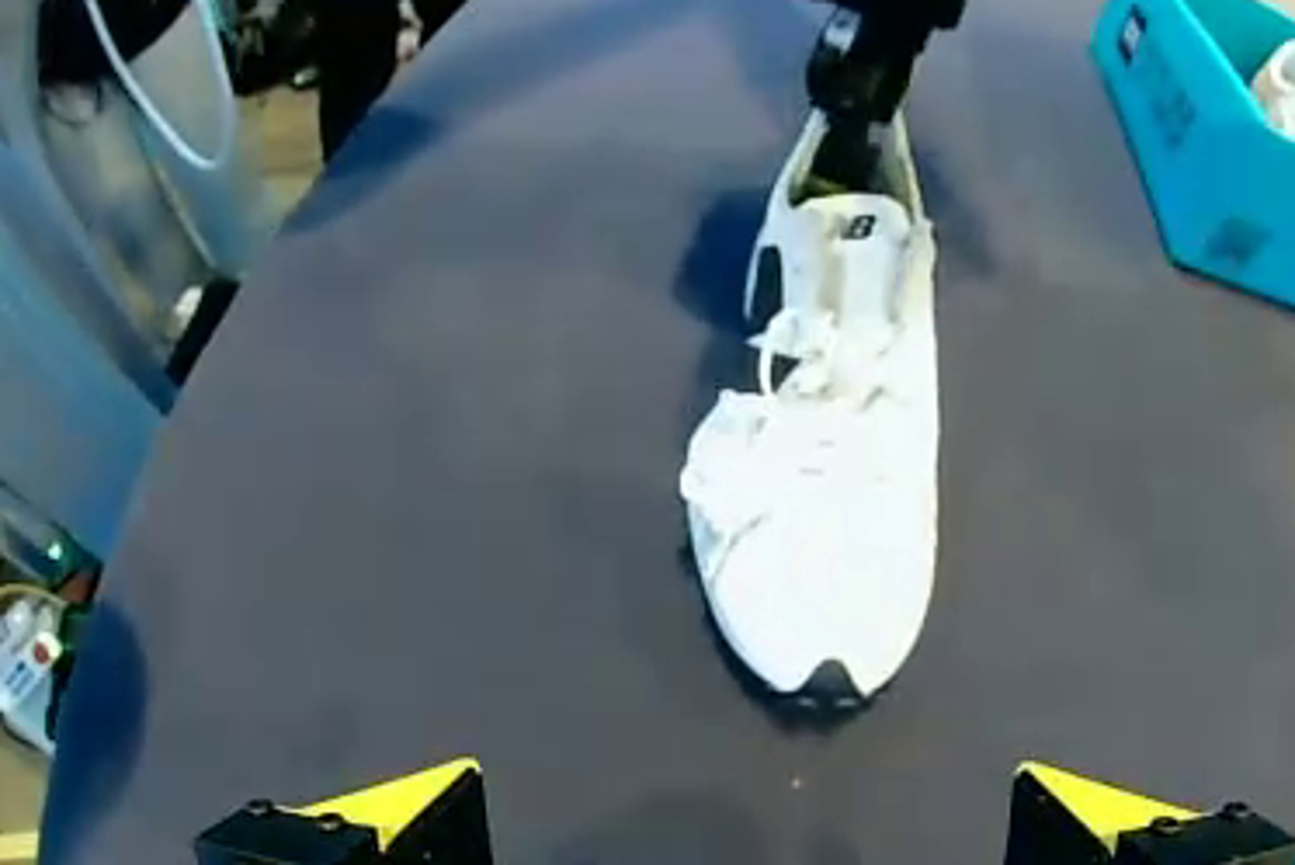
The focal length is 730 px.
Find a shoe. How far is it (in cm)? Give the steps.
Pixel: (807, 481)
Opposite edges: (689, 451), (935, 451)
Size in pixels = 935 - 689 = 246 px
Real size ≈ 10.1 cm
Depth = focal length × real size / size in pixels = 730 × 10.1 / 246 = 30.0 cm
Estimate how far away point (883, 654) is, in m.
0.27
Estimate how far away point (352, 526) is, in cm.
32.7
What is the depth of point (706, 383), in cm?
37.6
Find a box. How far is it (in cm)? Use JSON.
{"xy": [1262, 213], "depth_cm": 39.0}
